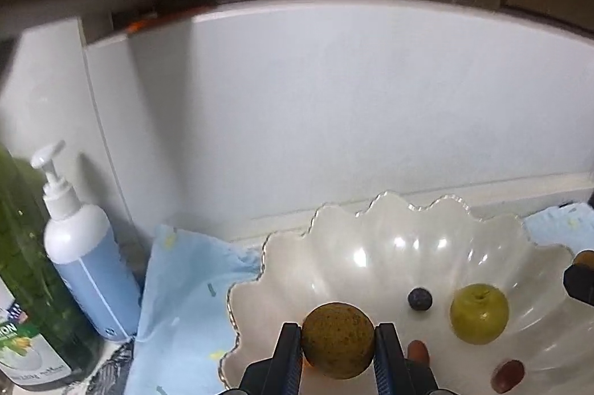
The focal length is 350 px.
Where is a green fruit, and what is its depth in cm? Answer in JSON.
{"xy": [479, 313], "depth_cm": 24.5}
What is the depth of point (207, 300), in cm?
30.7
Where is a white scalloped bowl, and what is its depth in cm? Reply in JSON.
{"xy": [455, 238], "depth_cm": 32.0}
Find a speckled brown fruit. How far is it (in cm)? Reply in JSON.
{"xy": [338, 340], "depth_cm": 10.9}
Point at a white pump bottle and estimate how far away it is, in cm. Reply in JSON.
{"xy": [82, 250], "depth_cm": 20.7}
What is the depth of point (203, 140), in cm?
26.1
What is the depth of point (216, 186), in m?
0.290
